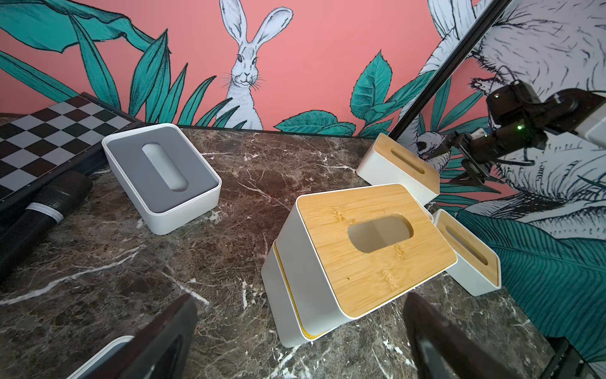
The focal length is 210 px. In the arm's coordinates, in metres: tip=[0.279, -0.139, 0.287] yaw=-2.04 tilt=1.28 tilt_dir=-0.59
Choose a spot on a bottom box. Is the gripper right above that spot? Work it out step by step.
Bottom box: pixel (293, 336)
Going straight down, the gripper lands at: (224, 374)
Error right in the image ≈ 0.071 m
Error up in the image ≈ 0.032 m
Image right, in the arm's axes = (cos(yaw), sin(yaw)) = (cos(-2.04), sin(-2.04)) = (-0.452, -0.892)
Image up, in the arm's axes = (-sin(yaw), cos(yaw)) = (0.892, -0.452)
Move = error right × image right + error up × image up = 0.071 × (-0.452, -0.892) + 0.032 × (0.892, -0.452) = (-0.004, -0.078) m
New position = tip + move = (0.279, -0.139) + (-0.004, -0.078) = (0.275, -0.217) m
Distance to move = √((-0.004)² + (-0.078)²) = 0.078 m
Lined up (within 0.02 m)? 0.078 ≥ 0.02, so no
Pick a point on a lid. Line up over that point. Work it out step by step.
Lid: pixel (356, 220)
Going straight down, the gripper lands at: (224, 374)
Error right in the image ≈ 0.107 m
Error up in the image ≈ 0.121 m
Image right, in the arm's axes = (cos(yaw), sin(yaw)) = (cos(-2.04), sin(-2.04)) = (-0.452, -0.892)
Image up, in the arm's axes = (-sin(yaw), cos(yaw)) = (0.892, -0.452)
Move = error right × image right + error up × image up = 0.107 × (-0.452, -0.892) + 0.121 × (0.892, -0.452) = (0.060, -0.150) m
New position = tip + move = (0.279, -0.139) + (0.060, -0.150) = (0.339, -0.289) m
Distance to move = √(0.060² + (-0.150)²) = 0.162 m
Already lined up (within 0.02 m)? 0.162 ≥ 0.02, so no
